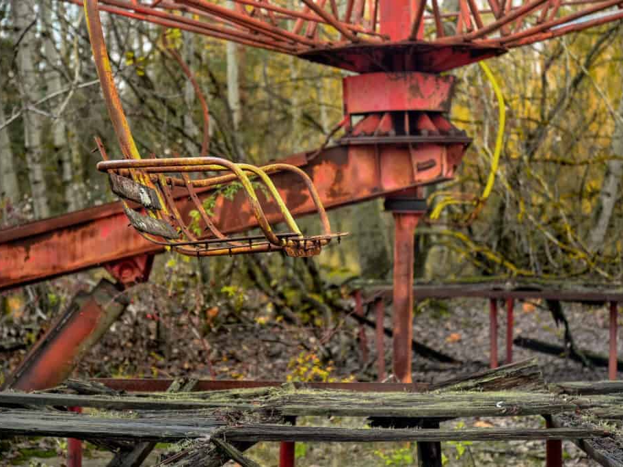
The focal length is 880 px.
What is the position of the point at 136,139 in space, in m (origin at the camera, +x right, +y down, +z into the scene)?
(-2.67, -1.43, 13.46)

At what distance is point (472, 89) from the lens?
52.6ft

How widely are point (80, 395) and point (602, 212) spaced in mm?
10255

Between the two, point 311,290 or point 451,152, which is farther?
point 311,290

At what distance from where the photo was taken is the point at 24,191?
1683cm

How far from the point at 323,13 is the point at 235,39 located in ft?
6.58

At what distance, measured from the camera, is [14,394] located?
6269 mm

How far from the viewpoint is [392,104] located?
324 inches

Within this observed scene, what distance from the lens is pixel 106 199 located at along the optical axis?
15.6 m

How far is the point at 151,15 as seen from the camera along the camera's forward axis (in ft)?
24.4

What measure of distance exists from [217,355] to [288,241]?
8385mm

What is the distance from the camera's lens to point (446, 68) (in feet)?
27.6

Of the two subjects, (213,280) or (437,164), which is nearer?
(437,164)

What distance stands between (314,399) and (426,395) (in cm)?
84

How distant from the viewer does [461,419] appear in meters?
10.2

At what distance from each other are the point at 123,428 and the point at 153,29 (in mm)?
11217

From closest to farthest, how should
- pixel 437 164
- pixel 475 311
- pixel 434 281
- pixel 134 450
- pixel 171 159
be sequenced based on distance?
pixel 171 159, pixel 134 450, pixel 437 164, pixel 434 281, pixel 475 311

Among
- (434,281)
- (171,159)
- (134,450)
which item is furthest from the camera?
(434,281)

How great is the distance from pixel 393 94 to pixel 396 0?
2.84 feet

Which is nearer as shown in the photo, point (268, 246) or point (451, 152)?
point (268, 246)

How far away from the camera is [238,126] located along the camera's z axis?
13.8 meters

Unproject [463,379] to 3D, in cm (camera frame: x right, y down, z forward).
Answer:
(121, 116, 700)

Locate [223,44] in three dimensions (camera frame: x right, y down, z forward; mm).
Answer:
(-1842, -3942, 18439)
